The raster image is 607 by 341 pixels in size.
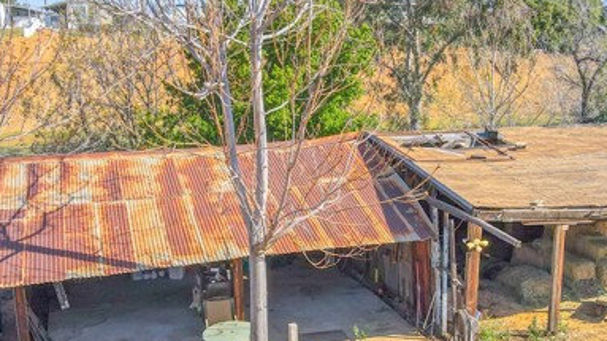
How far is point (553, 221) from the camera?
1310 cm

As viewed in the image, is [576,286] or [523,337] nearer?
[523,337]

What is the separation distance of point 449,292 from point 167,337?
19.5ft

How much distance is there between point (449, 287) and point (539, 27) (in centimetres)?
3325

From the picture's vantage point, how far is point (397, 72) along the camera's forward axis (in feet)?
112

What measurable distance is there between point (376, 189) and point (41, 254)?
22.8ft

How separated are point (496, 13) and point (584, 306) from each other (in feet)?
61.7

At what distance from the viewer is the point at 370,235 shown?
45.9 feet

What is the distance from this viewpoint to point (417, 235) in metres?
14.1

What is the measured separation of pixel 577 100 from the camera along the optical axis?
3888 cm

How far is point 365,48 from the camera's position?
893 inches

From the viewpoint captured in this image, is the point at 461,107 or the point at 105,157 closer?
the point at 105,157

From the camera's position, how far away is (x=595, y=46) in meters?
32.5

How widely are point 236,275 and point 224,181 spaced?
8.70 ft

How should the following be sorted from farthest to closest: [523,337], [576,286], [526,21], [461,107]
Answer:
1. [461,107]
2. [526,21]
3. [576,286]
4. [523,337]

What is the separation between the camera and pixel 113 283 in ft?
60.6

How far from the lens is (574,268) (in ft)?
54.1

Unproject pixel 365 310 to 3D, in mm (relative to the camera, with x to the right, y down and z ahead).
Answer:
(1413, 3184, 15715)

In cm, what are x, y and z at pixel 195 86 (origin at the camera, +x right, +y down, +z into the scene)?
(-327, -255, 2169)

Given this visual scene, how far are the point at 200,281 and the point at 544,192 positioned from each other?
25.5 feet

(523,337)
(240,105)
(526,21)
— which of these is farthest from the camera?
(526,21)

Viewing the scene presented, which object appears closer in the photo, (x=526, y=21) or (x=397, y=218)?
(x=397, y=218)

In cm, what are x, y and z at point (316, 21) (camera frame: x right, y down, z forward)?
(38, -429, 2037)
